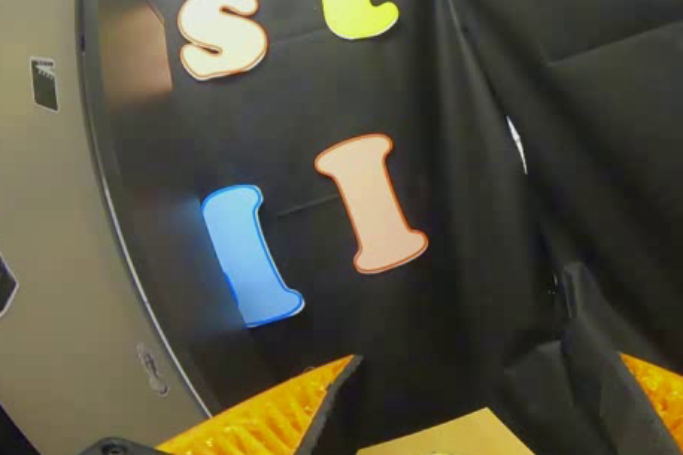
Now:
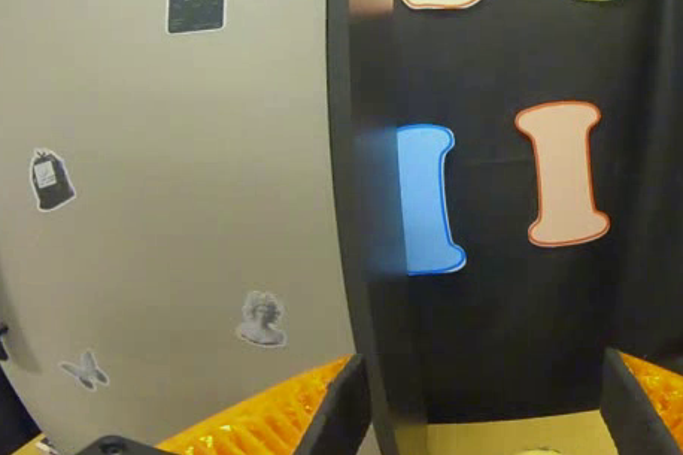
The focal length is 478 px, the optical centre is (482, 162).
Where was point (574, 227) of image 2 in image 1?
[396, 249]
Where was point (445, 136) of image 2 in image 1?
[252, 193]
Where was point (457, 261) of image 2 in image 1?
[295, 304]
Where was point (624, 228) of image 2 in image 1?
[446, 240]
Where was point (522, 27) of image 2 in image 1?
[305, 76]
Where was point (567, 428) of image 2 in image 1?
[455, 431]
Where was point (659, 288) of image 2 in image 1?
[496, 287]
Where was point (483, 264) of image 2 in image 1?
[320, 301]
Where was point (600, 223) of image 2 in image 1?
[418, 240]
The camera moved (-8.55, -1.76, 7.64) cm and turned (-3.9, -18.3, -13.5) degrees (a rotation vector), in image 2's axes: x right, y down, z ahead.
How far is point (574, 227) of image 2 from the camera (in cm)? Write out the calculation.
Same point in image 1: (396, 249)
Lens distortion: too large to triangulate
Depth by eye ~ 95.8 cm
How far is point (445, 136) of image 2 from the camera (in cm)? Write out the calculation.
Same point in image 1: (252, 193)
Lens distortion: too large to triangulate
Depth by eye ~ 89.5 cm
